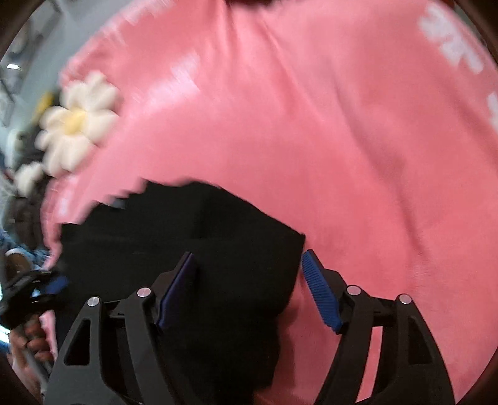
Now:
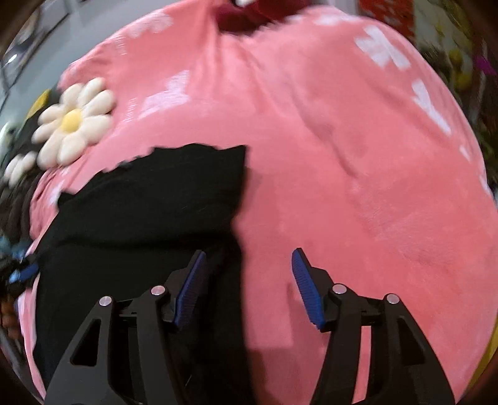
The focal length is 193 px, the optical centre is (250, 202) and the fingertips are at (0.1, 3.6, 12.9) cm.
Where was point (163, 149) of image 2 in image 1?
[157, 184]
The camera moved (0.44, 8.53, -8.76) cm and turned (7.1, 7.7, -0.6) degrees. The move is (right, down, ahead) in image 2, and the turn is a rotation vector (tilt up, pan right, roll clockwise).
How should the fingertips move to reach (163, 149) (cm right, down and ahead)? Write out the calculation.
Same point in image 1: (157, 184)
Lens distortion: too large to triangulate
Depth by eye: about 28.5 cm
Right of the camera: about -14.2 cm
Down from the camera: about -8.8 cm
Offset = (right, down, depth) - fingertips = (-14.2, -8.8, 28.5) - (0.1, 3.6, 12.9) = (-14.3, -12.4, 15.6) cm
Between the fingers? no
